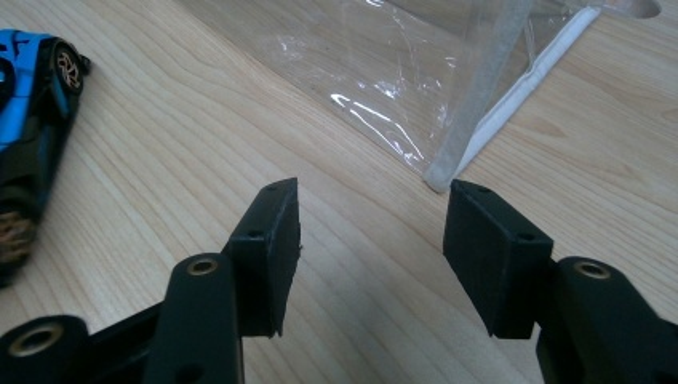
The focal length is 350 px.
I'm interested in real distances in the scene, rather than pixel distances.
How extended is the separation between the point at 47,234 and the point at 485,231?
15.3 centimetres

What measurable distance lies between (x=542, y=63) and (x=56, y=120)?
24.6 cm

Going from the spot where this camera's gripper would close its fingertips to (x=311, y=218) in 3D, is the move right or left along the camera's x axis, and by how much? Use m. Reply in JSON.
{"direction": "left", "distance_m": 0.020}

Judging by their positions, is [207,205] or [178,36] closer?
[207,205]

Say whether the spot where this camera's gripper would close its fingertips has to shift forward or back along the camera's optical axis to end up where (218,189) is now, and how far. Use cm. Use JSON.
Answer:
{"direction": "forward", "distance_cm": 3.3}

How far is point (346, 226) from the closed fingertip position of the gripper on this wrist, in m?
0.03

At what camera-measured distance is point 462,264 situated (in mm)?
89

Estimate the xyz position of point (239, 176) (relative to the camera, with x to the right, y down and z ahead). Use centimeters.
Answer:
(-4.3, -0.6, 14.9)

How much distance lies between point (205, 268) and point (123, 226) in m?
0.09

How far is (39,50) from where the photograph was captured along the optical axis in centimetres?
14.8

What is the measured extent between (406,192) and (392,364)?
0.07 m

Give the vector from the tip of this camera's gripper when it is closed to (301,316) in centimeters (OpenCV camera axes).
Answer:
(-2.1, 3.6, 0.5)

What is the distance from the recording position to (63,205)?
0.453 feet

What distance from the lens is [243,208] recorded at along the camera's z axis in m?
0.14

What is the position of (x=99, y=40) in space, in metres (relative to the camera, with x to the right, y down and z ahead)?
(-0.138, -0.087, 0.199)

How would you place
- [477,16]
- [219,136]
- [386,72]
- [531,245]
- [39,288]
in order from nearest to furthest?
[531,245], [39,288], [219,136], [386,72], [477,16]

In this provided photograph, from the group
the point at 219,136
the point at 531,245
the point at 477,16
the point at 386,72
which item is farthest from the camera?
the point at 477,16

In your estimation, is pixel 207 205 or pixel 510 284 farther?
pixel 207 205

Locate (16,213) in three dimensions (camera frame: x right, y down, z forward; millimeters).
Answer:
(-110, 8, 118)

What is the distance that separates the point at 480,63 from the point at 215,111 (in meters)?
0.12

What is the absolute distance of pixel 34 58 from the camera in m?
0.14

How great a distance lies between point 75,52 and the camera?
0.17 metres

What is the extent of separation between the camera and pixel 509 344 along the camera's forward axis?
0.12 m

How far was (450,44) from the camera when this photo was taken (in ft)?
0.69

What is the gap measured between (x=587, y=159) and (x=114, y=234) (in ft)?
0.68

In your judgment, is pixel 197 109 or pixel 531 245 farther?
pixel 197 109

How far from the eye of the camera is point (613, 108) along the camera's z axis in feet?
0.60
